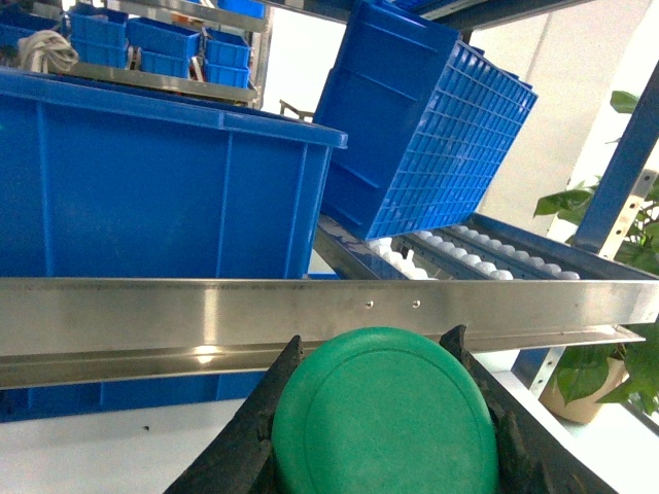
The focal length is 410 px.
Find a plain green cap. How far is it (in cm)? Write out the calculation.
Position in the image: (381, 414)
Endpoints: (277, 410), (487, 410)
Span in the image = 487 − 277 = 210 px
Physical span ≈ 3.5 cm
Depth = focal length × physical span / span in the image = 410 × 3.5 / 210 = 6.8 cm
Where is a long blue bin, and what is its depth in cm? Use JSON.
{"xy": [129, 182], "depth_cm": 32.9}
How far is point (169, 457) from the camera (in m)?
0.401
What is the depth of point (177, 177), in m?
0.340
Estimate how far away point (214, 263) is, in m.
0.383
